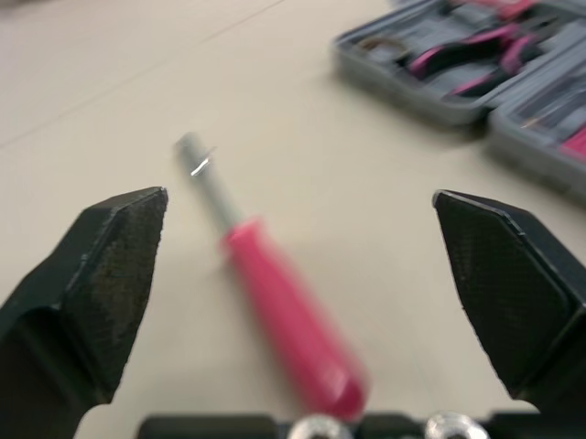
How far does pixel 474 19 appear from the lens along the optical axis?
0.923 ft

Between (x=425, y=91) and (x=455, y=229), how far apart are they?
0.562 ft

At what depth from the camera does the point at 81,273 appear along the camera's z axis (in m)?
0.058

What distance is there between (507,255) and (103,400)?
0.266 feet

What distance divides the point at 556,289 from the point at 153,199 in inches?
3.28

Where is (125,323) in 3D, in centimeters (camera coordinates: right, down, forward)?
(-3.4, 2.1, 7.1)

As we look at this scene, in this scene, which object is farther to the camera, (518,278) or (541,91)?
(541,91)

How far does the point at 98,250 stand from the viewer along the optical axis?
6.3cm

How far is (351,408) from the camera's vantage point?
119 mm

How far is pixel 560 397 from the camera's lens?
0.059 meters

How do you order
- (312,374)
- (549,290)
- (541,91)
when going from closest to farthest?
(549,290)
(312,374)
(541,91)

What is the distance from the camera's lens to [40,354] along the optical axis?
0.178 ft

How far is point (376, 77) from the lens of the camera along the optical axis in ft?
0.839

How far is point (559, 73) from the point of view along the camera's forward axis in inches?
8.89

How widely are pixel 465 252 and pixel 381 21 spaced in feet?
0.846

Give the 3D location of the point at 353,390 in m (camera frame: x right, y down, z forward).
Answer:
(0.020, 0.058, 0.122)

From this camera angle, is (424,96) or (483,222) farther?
(424,96)

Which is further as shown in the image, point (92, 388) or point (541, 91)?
point (541, 91)

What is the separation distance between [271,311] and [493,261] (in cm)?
8.9

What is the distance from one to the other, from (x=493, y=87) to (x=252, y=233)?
17.9 centimetres

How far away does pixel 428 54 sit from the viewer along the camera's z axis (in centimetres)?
24.4

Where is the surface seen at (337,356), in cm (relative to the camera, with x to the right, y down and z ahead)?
(1.5, 4.9, 12.8)

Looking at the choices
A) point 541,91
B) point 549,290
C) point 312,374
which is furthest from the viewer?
point 541,91
